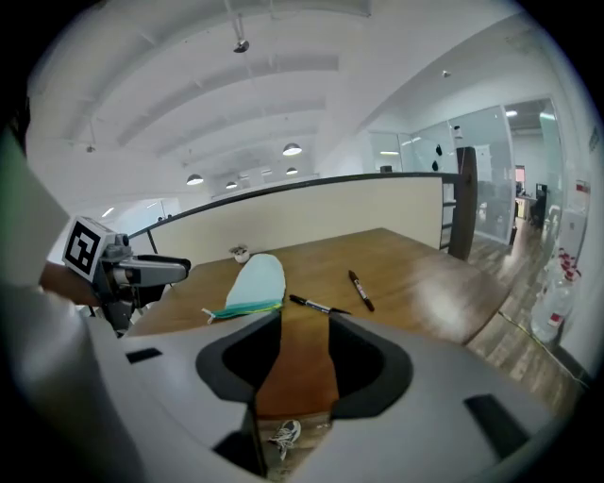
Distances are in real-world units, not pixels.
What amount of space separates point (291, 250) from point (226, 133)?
4.521 meters

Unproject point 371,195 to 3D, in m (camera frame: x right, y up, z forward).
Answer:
(0.329, 0.230, 0.648)

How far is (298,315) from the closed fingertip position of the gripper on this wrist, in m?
0.181

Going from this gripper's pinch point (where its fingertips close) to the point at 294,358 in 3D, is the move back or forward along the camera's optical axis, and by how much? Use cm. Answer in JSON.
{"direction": "forward", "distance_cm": 7.1}

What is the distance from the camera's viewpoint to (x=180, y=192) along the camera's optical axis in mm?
3664

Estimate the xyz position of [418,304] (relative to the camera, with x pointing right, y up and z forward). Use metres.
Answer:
(0.217, -0.119, 0.216)

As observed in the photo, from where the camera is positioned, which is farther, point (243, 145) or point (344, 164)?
point (243, 145)

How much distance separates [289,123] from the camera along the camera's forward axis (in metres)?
3.205

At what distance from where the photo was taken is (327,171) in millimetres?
3708

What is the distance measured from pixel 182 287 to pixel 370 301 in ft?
2.086

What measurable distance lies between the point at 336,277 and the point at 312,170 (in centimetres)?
427.4

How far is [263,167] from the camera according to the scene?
390.6 centimetres

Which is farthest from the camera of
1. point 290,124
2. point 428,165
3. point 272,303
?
point 290,124

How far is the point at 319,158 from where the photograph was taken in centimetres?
360.5

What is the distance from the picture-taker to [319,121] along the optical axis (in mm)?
3181

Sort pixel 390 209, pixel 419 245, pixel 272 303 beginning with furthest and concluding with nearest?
pixel 390 209, pixel 419 245, pixel 272 303

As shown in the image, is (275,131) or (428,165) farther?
(275,131)

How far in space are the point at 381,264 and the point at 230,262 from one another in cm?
60.6

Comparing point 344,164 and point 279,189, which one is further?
point 344,164

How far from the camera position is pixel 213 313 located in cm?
27.3

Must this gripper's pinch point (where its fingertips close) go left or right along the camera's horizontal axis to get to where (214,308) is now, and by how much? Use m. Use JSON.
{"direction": "left", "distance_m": 0.229}

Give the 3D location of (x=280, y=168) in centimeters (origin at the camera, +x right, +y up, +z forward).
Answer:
(-72.7, 221.7, 394.9)

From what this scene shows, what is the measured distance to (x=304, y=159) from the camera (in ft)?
12.825

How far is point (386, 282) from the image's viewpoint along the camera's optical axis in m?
0.301

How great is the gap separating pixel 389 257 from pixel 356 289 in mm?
188

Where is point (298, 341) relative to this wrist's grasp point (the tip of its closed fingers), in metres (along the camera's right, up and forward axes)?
(-0.003, -0.110, 0.100)

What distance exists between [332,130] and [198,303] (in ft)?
13.699
